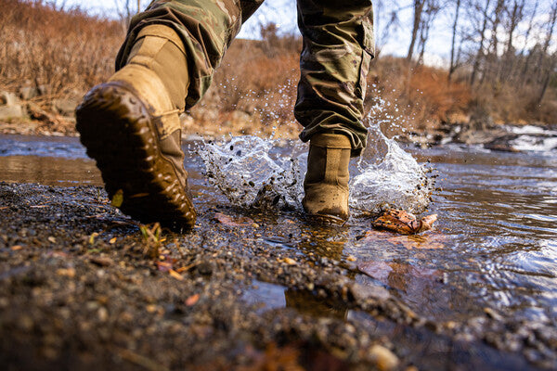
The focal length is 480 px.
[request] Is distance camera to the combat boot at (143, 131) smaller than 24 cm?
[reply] Nope
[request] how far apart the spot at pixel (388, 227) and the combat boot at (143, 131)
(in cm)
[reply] 49.2 cm
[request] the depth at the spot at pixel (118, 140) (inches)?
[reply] 23.0 in
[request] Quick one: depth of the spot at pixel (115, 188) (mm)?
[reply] 629 mm
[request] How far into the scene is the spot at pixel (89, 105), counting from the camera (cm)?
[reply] 57.0 cm
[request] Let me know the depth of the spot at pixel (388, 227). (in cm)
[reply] 88.1 cm
